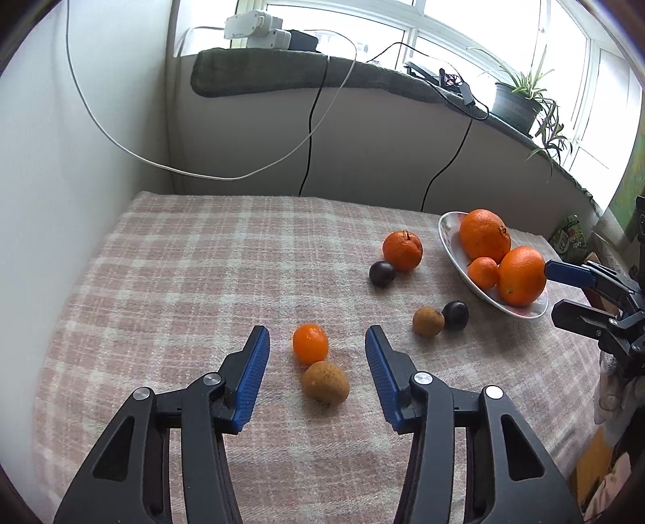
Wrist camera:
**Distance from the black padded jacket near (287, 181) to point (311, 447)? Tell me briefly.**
I can't answer that: there isn't a black padded jacket in the photo.

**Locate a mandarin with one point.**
(402, 250)

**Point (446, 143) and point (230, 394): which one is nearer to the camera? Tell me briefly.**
Point (230, 394), by the look of it.

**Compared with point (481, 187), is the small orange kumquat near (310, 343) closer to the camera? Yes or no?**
Yes.

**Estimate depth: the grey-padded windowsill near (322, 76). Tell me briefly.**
The depth is 29 cm.

